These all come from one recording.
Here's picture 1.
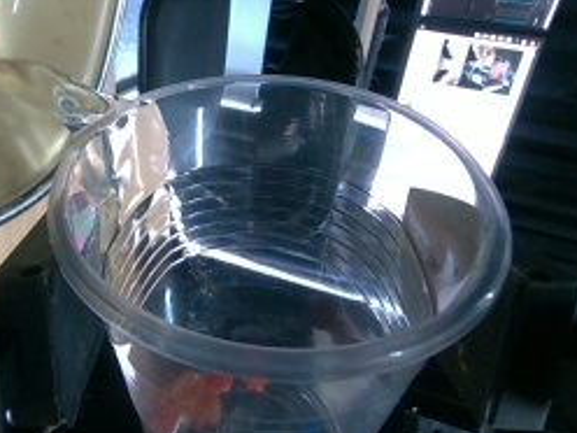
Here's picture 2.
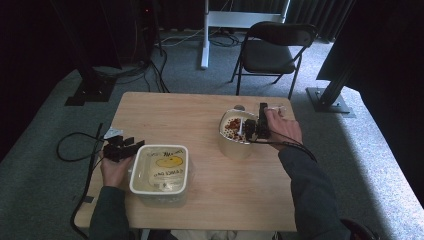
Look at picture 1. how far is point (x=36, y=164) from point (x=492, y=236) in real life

95 millimetres

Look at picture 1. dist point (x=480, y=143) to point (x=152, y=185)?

1720 millimetres

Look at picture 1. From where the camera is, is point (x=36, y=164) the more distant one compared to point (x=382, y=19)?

no

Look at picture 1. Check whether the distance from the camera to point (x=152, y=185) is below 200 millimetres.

yes

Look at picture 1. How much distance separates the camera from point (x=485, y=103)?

1655 millimetres

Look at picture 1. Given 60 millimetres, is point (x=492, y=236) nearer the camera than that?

no

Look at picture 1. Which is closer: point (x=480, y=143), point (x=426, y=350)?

point (x=426, y=350)

